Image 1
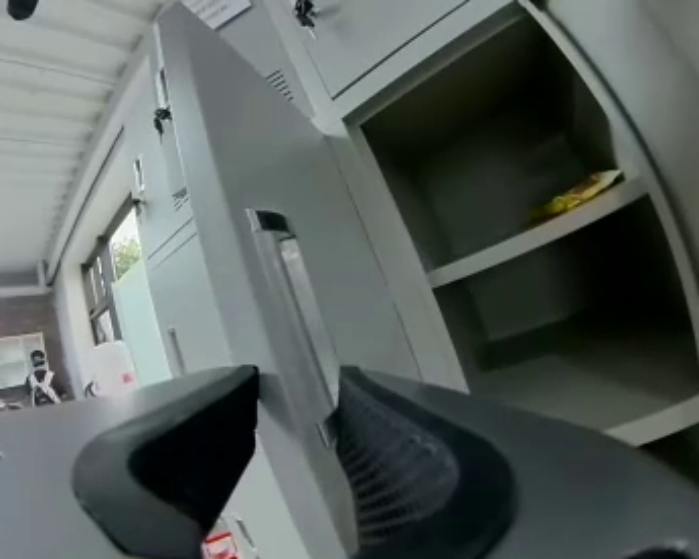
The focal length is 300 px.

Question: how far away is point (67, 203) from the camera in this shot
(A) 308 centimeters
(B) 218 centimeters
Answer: B

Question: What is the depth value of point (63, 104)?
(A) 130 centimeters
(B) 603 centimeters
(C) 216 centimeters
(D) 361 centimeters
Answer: A

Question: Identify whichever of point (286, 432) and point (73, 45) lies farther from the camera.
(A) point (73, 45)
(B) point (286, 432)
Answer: A

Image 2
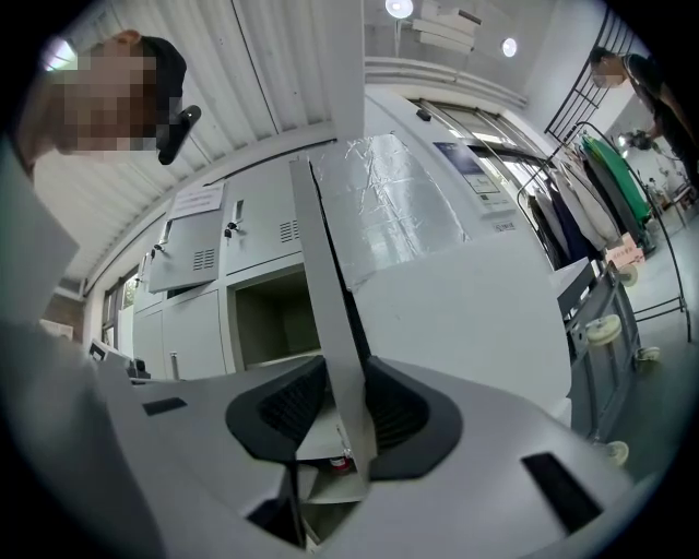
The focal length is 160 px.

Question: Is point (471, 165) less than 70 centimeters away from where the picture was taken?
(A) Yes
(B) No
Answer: B

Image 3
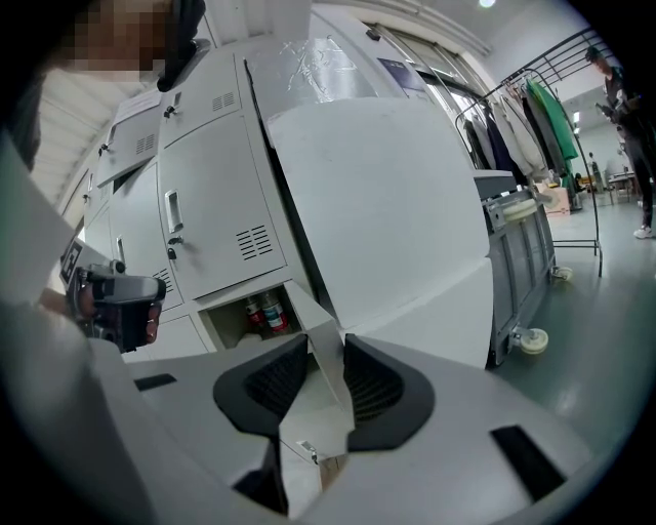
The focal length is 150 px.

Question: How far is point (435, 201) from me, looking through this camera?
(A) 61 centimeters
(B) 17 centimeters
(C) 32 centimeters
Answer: C

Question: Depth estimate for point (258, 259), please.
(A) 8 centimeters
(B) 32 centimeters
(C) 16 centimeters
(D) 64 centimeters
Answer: B

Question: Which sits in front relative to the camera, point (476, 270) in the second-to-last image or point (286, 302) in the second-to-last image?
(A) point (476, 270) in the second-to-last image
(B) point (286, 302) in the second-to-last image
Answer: A

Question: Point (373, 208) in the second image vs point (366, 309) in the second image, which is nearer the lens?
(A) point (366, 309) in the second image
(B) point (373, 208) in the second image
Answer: A

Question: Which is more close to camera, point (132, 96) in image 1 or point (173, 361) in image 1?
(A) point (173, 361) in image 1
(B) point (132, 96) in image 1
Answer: A

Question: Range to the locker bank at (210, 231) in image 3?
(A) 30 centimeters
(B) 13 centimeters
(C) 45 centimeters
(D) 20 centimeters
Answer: A

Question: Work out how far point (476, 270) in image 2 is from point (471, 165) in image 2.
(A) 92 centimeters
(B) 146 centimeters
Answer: B

